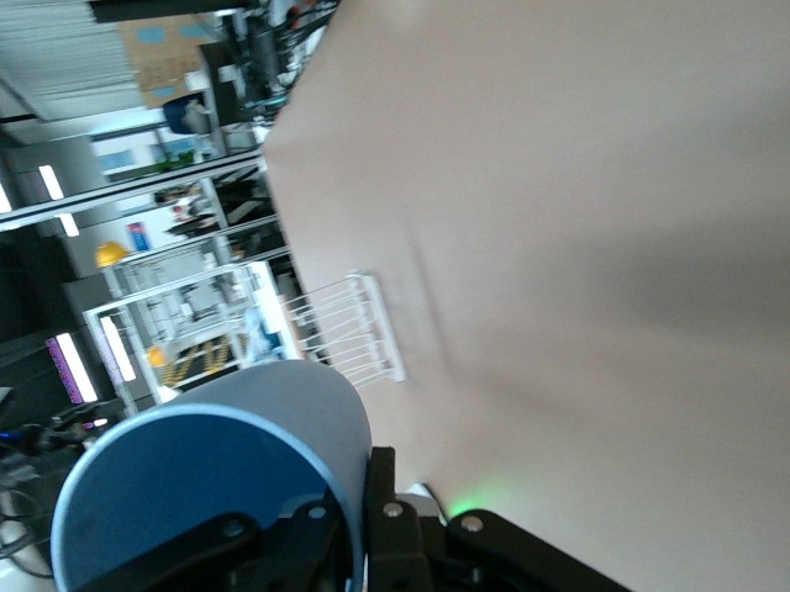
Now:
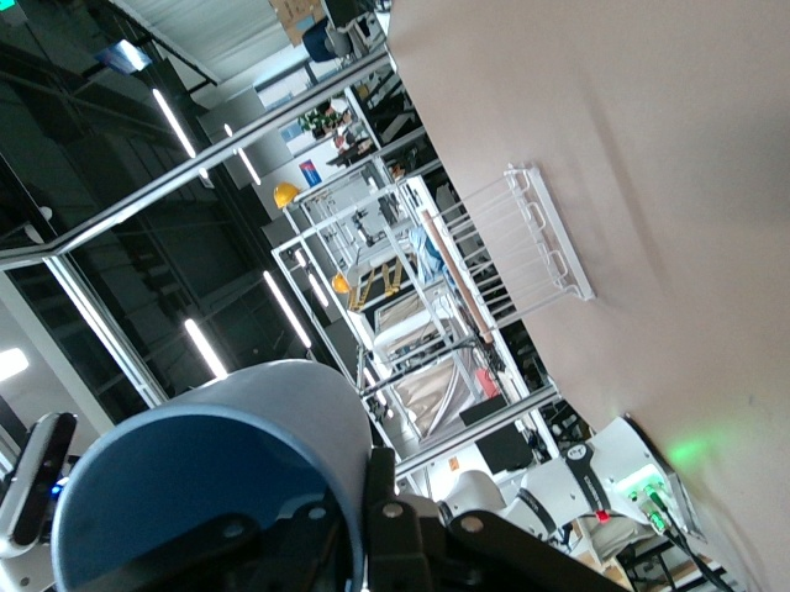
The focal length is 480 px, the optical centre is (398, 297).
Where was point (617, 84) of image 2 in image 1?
[430, 235]
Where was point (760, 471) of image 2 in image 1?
[503, 505]
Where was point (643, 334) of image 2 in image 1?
[437, 408]
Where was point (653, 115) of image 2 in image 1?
[448, 259]
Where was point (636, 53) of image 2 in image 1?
[441, 222]
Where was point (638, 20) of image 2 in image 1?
[443, 205]
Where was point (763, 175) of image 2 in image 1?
[498, 305]
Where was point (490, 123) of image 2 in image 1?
[342, 236]
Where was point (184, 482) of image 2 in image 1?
moved
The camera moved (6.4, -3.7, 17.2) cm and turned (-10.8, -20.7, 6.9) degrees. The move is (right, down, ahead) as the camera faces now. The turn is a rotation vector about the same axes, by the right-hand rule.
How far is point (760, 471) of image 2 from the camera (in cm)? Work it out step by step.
Match in image 1: (503, 505)
Lens distortion: small
With the camera's turn undone = (503, 505) rotated by (10.8, 20.7, -6.9) degrees = (719, 403)
Shift in y = 403 − 471 = -68 px
Pixels from centre = 403 − 297 = 106 px
Depth = (focal length × move down − pixels from centre × move ahead) / shift = (480 × (-3.7) − 106 × 17.2) / (-68) = (-1776 − 1823.2) / (-68) = -3599.2 / (-68) = 52.9 cm
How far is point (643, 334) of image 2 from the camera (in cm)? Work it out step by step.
Match in image 1: (437, 408)
Lens distortion: small
With the camera's turn undone = (437, 408) rotated by (10.8, 20.7, -6.9) degrees = (631, 305)
Shift in y = 305 − 334 = -29 px
Pixels from centre = 305 − 297 = 8 px
Depth = (focal length × move down − pixels from centre × move ahead) / shift = (480 × (-3.7) − 8 × 17.2) / (-29) = (-1776 − 137.6) / (-29) = -1913.6 / (-29) = 66.0 cm
